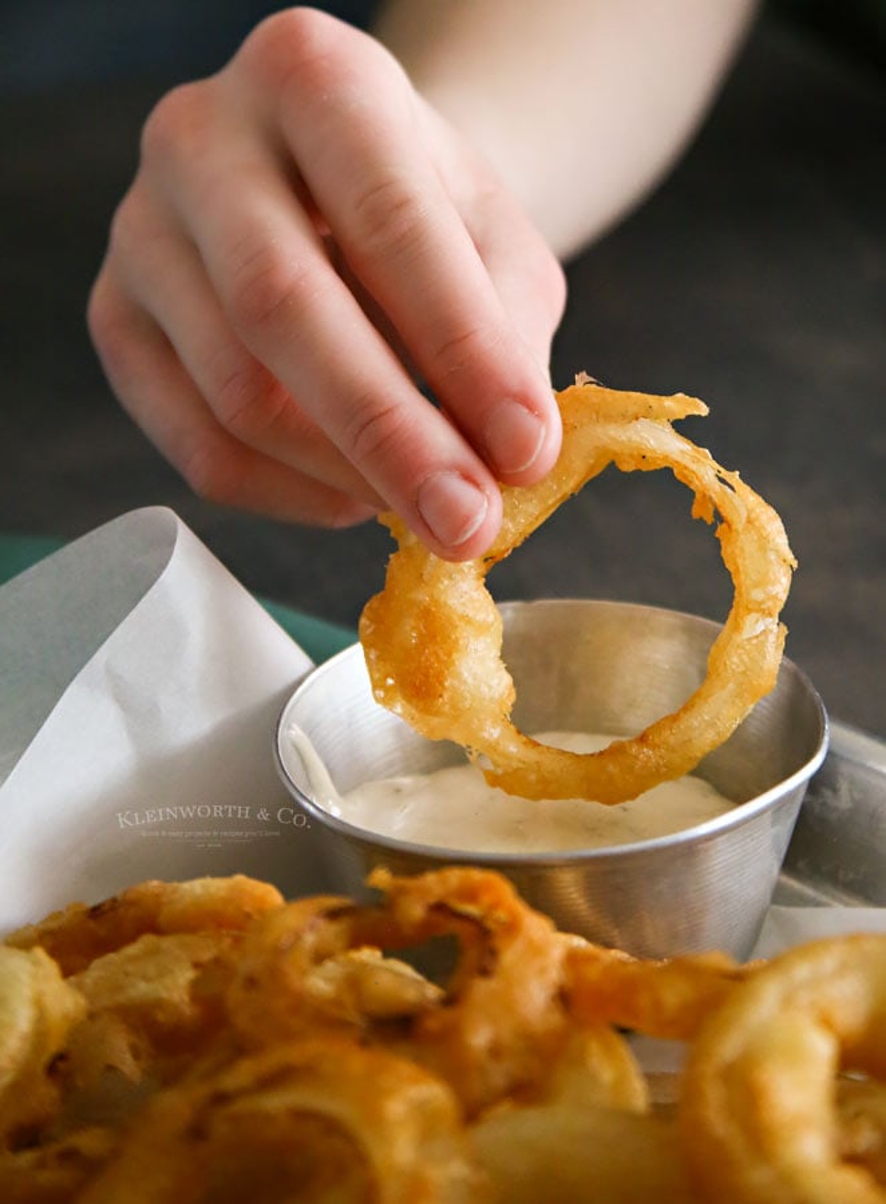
<question>How much length does the metal dipping cup have? A rough figure will do.</question>
<answer>6 centimetres</answer>
<question>Am I right that the fried onion ring near (465, 618) is wider than 2 centimetres? (Y/N)</question>
<answer>Y</answer>
<question>In this picture, how far from the camera is the metal dipping cup? A rough figure will do.</question>
<answer>30 centimetres</answer>
<question>Give the depth of the fried onion ring near (465, 618) relative to the camera. A rough figure will do.</question>
<answer>26 centimetres</answer>
